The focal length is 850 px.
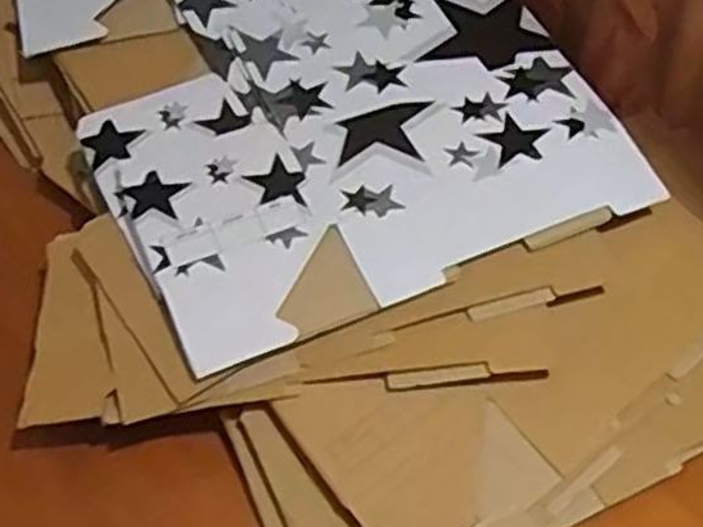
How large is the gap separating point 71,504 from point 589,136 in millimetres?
516

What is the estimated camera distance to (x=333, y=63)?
78.6 centimetres

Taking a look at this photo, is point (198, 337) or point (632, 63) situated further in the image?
point (632, 63)

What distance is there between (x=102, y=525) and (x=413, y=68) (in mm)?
471

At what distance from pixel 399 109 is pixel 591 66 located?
0.272 m

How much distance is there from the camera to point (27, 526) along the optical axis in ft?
2.023

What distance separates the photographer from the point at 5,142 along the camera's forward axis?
870mm

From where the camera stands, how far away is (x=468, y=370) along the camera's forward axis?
0.638 metres

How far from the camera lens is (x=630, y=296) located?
2.233 feet

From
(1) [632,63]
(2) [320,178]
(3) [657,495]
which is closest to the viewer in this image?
(3) [657,495]

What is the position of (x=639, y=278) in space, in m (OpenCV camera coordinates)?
(0.237, 0.012, 0.689)

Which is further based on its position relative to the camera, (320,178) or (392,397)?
(320,178)

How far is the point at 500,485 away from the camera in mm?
608

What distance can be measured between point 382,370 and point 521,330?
0.113m

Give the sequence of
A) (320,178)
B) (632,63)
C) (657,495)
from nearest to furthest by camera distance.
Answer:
(657,495) → (320,178) → (632,63)

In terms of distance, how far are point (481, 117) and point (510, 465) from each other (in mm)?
309

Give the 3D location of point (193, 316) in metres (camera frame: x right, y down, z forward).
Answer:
(-0.118, 0.040, 0.637)

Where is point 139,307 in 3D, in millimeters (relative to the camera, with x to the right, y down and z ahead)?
(-161, 34, 652)

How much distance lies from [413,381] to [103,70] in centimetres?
42.0

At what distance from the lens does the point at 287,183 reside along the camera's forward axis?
27.67 inches

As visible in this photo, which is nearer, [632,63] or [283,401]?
[283,401]

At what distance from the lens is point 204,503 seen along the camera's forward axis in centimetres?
63.3

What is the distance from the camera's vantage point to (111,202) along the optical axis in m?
0.710
